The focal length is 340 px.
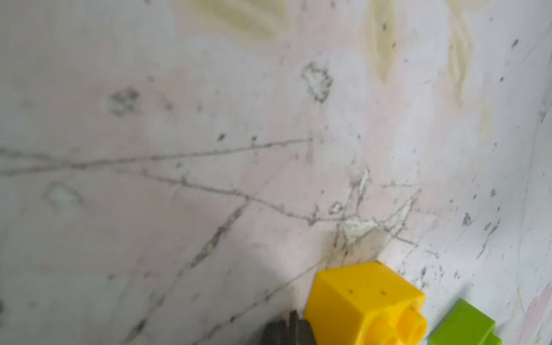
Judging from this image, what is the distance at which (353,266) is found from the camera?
0.11m

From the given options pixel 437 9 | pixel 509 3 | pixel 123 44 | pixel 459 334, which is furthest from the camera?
pixel 459 334

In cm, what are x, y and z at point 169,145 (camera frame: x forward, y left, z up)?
(6.1, 1.9, 0.5)

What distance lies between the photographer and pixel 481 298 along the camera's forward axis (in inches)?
8.56

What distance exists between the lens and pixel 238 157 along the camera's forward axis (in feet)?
0.23

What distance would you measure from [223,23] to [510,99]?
0.461ft

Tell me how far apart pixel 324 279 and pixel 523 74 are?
4.96 inches

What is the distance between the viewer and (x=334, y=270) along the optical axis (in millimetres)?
104

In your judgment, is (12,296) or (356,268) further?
(356,268)

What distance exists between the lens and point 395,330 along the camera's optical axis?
101 mm

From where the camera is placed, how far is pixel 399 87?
0.310ft

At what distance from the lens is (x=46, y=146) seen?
50 mm

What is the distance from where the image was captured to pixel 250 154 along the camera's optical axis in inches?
2.84

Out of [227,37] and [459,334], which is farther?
[459,334]

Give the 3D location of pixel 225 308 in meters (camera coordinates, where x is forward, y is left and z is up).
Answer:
(0.084, 0.012, -0.031)

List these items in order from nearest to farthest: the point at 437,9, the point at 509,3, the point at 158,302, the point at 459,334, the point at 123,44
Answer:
the point at 123,44, the point at 158,302, the point at 437,9, the point at 509,3, the point at 459,334

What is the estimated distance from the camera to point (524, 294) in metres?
0.30

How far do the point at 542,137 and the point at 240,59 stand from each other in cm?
20.1

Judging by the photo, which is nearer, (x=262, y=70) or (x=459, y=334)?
(x=262, y=70)

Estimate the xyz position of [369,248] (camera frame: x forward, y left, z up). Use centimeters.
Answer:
(11.4, -3.1, -2.4)

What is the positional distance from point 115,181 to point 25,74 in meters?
0.02

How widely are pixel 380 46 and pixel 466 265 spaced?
143 millimetres
